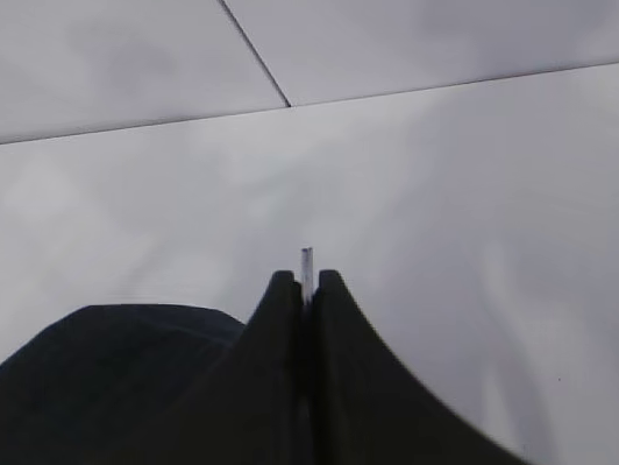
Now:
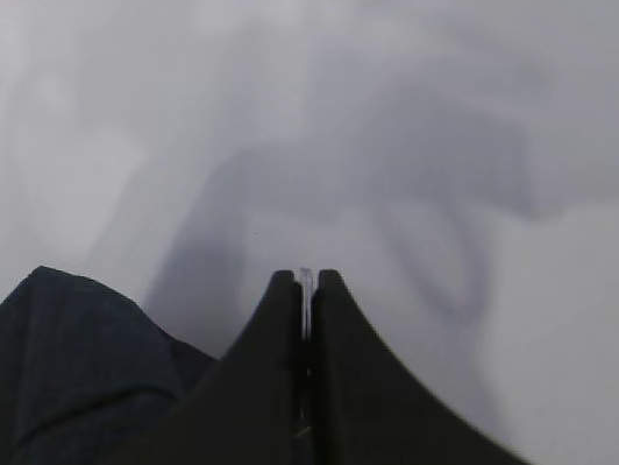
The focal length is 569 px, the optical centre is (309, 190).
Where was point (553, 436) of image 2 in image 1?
out of view
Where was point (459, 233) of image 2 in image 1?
hidden
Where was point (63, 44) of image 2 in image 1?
[123, 272]
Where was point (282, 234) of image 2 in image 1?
hidden
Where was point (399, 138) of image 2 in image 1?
hidden
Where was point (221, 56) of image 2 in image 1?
[245, 293]
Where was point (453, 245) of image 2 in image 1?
hidden
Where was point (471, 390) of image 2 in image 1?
out of view
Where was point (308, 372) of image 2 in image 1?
on the gripper
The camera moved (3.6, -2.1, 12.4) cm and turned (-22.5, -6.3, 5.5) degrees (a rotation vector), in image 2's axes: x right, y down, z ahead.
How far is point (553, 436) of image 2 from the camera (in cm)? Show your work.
In image 1: out of view, so can't triangulate
Depth ~ 16.6 cm
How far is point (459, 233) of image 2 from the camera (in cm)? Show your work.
In image 1: hidden, so can't triangulate
Depth ~ 18.4 cm
